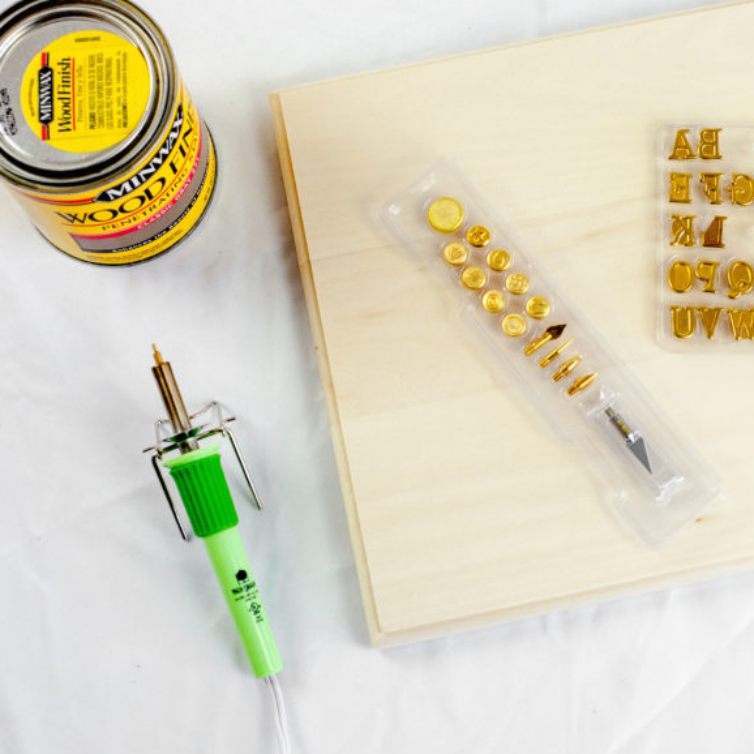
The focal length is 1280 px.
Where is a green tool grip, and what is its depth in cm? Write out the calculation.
Position in the image: (225, 549)
Endpoints: (189, 453), (270, 672)
Size in the image = sqrt((270 - 189)^2 + (672 - 453)^2) = 233 px
True size: about 9.2 cm
Distance from the camera = focal length * true size / size in the image = 1280 * 9.2 / 233 = 50.5 cm
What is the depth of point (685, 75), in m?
0.543
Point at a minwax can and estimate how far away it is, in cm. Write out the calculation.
Position in the image: (89, 125)
Endpoints: (15, 4), (170, 248)
Size in the image = sqrt((170 - 15)^2 + (248 - 4)^2) = 289 px
True size: about 10.2 cm
Distance from the camera = focal length * true size / size in the image = 1280 * 10.2 / 289 = 45.2 cm
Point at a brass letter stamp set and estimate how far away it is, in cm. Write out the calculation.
Position in the image: (552, 352)
Endpoints: (412, 184), (690, 521)
Size in the image = sqrt((690 - 412)^2 + (521 - 184)^2) = 437 px
True size: about 17.9 cm
Distance from the camera = focal length * true size / size in the image = 1280 * 17.9 / 437 = 52.4 cm
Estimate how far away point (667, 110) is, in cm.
54.0
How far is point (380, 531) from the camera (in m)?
0.516
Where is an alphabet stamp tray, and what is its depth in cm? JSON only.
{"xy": [753, 240], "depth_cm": 53.5}
